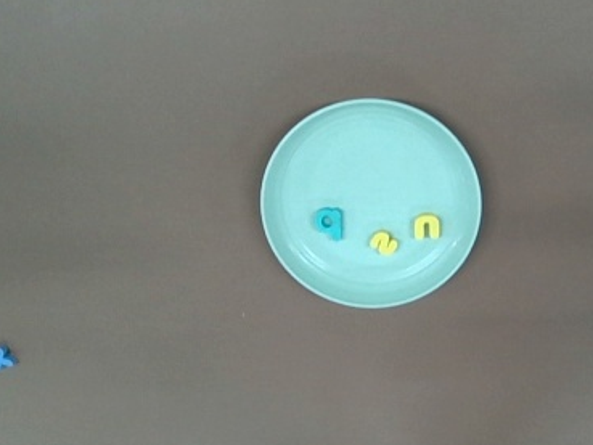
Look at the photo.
How far does the camera sit from the spot at (290, 135) (inches)?
Answer:
About 21.2in.
Which one is more distant from the lens: the spot at (518, 359) or the spot at (60, 428)?
Answer:
The spot at (60, 428).
What's the z-distance of the spot at (444, 148) from the camera (inches)?
Answer:
About 21.0in.
In this photo, does the spot at (587, 93) lie less than 9in from the point the shot was taken from?
Answer:
No.
Can you estimate how far the spot at (518, 359) is from the spot at (60, 428) (inches)?
Answer:
About 20.4in.
distance from camera to the spot at (219, 233) (inches)?
Answer:
About 24.2in.
Where along the depth axis is the spot at (367, 265), counting from the camera (inches)?
Answer:
About 23.4in.
